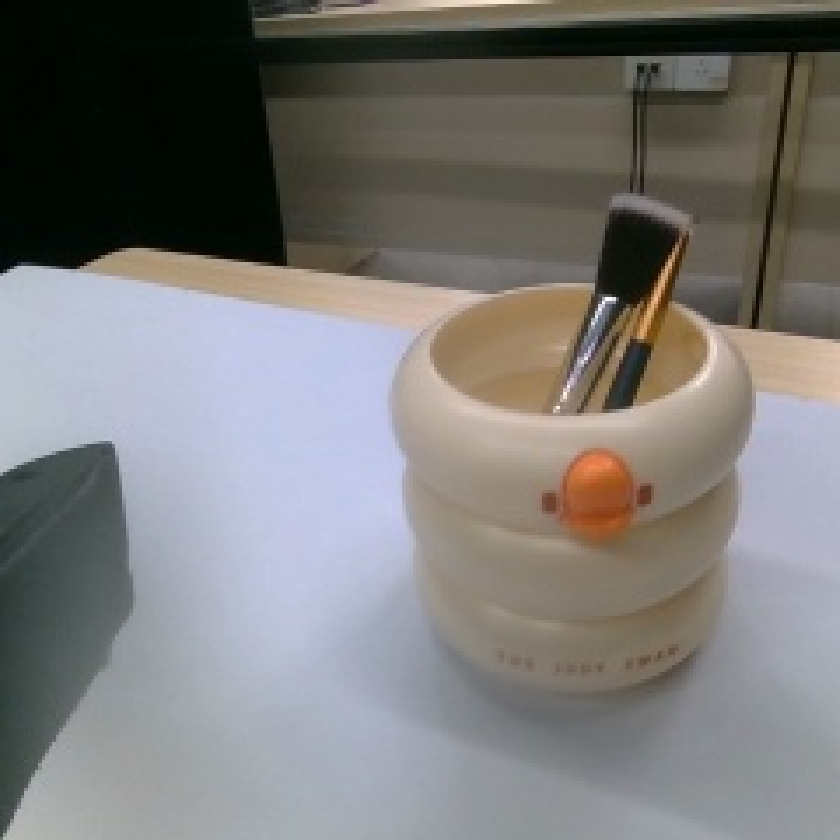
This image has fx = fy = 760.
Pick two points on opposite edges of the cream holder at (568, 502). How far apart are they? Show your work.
Physical size ≈ 9.3 cm
Opposite edges: (404, 488), (733, 488)
Size in the image = 733 - 404 = 329 px
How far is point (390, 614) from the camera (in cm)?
27.0
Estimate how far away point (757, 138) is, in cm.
130.8
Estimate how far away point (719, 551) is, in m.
0.21
